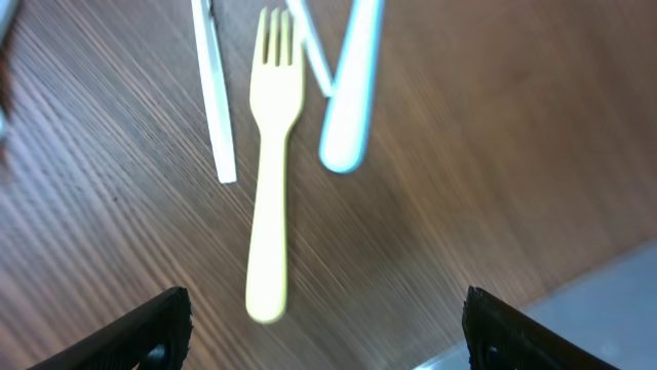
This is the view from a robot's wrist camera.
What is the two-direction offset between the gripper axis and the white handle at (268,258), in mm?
Left 32 mm, down 41 mm.
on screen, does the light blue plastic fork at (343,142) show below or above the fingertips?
Above.
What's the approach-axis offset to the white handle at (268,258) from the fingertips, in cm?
7.2 cm.
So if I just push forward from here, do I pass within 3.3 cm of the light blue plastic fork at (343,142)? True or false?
True.
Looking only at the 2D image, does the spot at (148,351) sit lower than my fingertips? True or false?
True.
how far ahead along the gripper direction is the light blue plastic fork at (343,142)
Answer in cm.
9.7 cm.
